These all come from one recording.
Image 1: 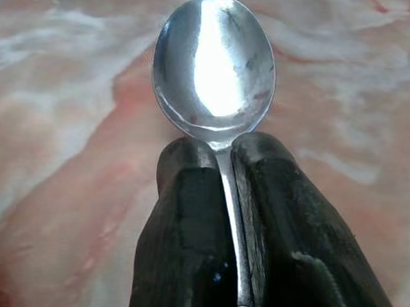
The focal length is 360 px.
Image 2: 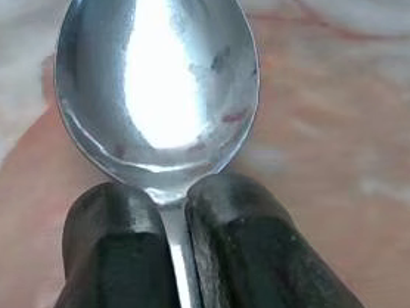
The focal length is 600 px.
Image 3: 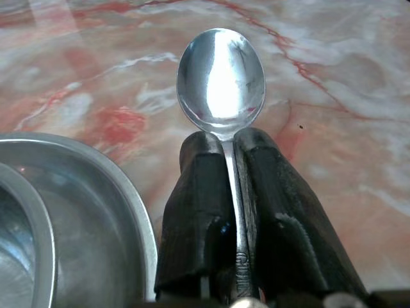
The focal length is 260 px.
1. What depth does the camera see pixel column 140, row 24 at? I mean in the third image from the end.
about 21.5 centimetres
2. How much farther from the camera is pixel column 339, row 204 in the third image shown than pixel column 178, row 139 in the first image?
3.1 centimetres
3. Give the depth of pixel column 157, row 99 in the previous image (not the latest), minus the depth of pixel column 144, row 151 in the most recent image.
-4.3 centimetres
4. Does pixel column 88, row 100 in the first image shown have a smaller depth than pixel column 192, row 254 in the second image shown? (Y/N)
N
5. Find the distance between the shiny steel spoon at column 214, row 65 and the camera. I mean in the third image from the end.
about 12.0 centimetres
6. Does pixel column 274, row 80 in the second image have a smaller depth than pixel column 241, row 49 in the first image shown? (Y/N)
N
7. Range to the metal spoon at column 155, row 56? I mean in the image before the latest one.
about 13.5 centimetres
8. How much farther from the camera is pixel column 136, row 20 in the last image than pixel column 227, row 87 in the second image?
20.6 centimetres
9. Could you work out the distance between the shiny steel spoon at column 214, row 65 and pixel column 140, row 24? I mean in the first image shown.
about 11.5 centimetres
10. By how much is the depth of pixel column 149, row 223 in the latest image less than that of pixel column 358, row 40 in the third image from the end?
11.0 centimetres
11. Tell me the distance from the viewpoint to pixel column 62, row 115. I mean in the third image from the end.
about 15.3 centimetres
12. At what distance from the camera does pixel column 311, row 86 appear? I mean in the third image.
about 22.5 centimetres
